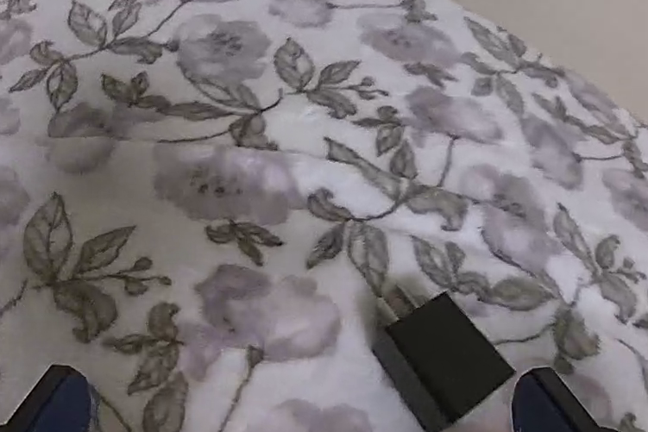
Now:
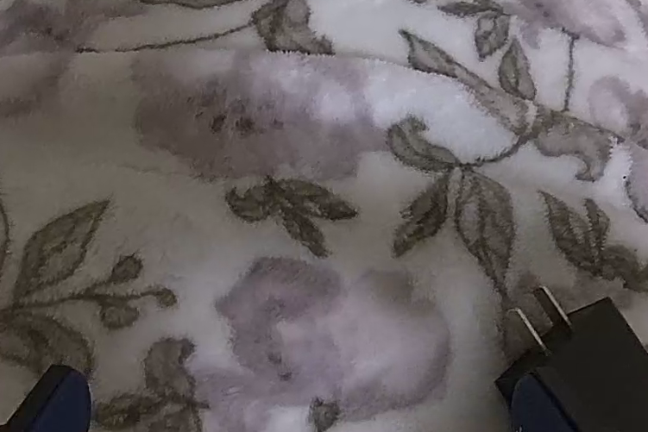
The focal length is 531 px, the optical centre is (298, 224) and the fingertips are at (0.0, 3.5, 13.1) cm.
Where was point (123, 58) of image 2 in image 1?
[148, 146]
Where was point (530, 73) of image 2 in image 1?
[414, 163]
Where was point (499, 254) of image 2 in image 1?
[377, 272]
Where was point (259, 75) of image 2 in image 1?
[229, 161]
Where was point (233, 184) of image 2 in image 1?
[209, 222]
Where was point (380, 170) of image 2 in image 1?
[301, 220]
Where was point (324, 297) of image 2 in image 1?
[259, 288]
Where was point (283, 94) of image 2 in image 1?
[243, 173]
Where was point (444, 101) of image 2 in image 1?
[343, 179]
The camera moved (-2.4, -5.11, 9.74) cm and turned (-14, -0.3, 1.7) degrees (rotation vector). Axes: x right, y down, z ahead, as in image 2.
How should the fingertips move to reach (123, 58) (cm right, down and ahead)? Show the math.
Match in image 1: (148, 146)
Lens distortion: too large to triangulate
Depth by eye ≈ 15.5 cm
Right of the camera ≈ -5.5 cm
Down from the camera ≈ -5.2 cm
From the fingertips = (right, down, depth) − fingertips = (-5.5, -5.2, 15.5) − (0.0, 3.5, 13.1) = (-5.5, -8.7, 2.4) cm
Would closing now pinch that exact spot? no
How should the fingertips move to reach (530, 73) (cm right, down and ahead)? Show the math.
Match in image 1: (414, 163)
Lens distortion: too large to triangulate
Depth by eye ≈ 19.0 cm
Right of the camera ≈ 9.2 cm
Down from the camera ≈ -6.0 cm
From the fingertips = (right, down, depth) − fingertips = (9.2, -6.0, 19.0) − (0.0, 3.5, 13.1) = (9.2, -9.5, 5.9) cm
Would closing now pinch that exact spot? no
